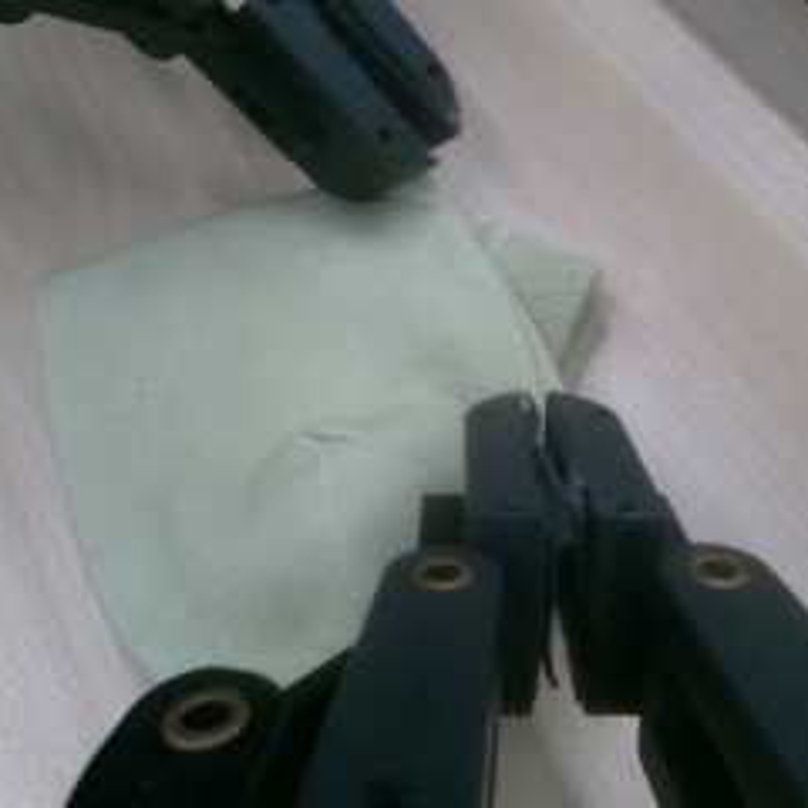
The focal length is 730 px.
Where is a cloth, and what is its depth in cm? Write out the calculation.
Pixel: (277, 345)
Edge pixels: (70, 497), (555, 369)
Size in pixels = √((555 − 70)² + (497 − 369)²) = 502 px
Actual size ≈ 8.4 cm
Distance = focal length × actual size ÷ size in pixels = 730 × 8.4 ÷ 502 = 12.2 cm
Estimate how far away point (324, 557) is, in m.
0.101
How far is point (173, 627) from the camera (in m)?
0.103
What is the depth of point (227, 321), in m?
0.134
